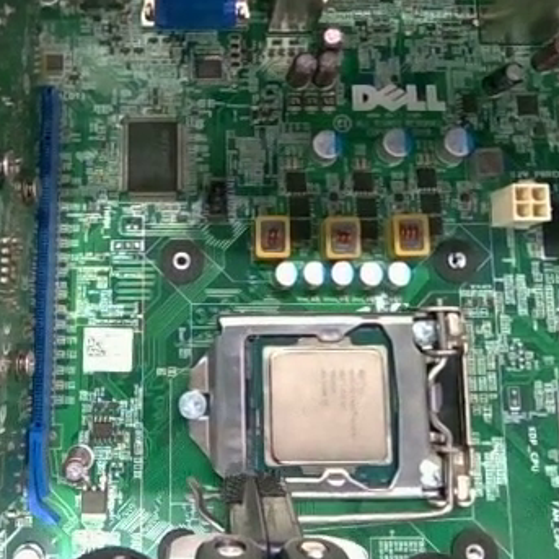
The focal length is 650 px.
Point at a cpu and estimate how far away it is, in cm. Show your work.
Pixel: (328, 406)
Edges: (264, 405), (388, 405)
Span in pixels = 388 - 264 = 124 px
Physical span ≈ 3.2 cm
Depth = focal length × physical span / span in pixels = 650 × 3.2 / 124 = 16.8 cm
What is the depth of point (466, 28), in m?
0.186
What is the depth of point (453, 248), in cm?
17.6
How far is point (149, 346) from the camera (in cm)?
17.2
